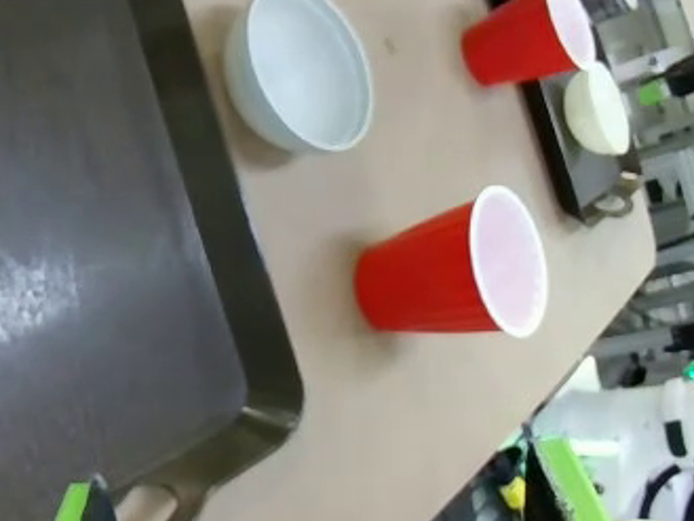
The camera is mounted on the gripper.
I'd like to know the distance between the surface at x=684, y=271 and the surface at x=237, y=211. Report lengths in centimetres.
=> 263.8 centimetres
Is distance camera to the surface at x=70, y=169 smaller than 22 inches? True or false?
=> true
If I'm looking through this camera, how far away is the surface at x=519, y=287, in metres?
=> 0.510 metres
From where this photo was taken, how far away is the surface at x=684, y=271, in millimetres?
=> 2702 millimetres
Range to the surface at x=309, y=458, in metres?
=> 0.480 metres
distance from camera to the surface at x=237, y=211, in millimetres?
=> 427 millimetres
